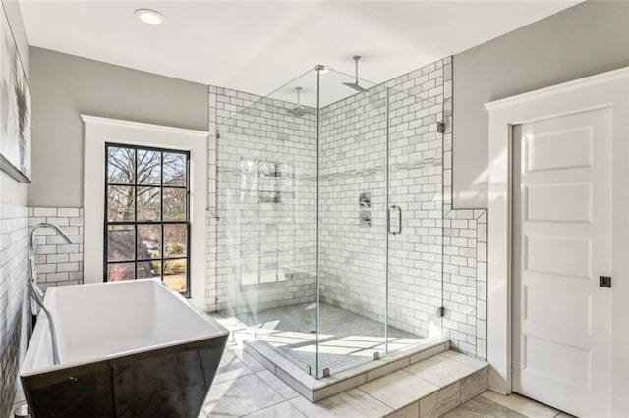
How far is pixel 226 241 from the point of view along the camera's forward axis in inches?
163

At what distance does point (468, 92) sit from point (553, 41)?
0.69 metres

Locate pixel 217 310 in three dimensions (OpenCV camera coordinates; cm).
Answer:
(-113, 119, 420)

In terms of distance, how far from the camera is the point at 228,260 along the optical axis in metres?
4.13

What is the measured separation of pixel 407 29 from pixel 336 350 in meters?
2.67

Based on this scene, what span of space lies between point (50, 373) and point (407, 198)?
3.01m

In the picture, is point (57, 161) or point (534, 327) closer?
point (534, 327)

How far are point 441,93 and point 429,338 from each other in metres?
2.30

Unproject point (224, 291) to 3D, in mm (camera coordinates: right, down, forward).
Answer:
(-1055, 974, 4211)

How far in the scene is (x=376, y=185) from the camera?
3465 mm

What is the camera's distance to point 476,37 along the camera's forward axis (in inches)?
115

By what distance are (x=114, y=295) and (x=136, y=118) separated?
5.86ft

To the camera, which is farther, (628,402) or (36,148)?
(36,148)

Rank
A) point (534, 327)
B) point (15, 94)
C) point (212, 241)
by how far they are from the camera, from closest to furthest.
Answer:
1. point (15, 94)
2. point (534, 327)
3. point (212, 241)

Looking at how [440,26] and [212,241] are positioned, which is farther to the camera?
[212,241]

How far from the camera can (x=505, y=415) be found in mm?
2533

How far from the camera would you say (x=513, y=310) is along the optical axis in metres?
2.84

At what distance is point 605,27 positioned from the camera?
7.68 feet

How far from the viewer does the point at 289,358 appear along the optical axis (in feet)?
9.23

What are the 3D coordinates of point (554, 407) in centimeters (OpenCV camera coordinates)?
(174, 144, 260)

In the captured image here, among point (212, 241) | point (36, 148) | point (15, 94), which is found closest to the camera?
point (15, 94)

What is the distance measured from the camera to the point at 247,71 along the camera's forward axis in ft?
12.4

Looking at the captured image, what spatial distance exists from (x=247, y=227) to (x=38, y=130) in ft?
6.77
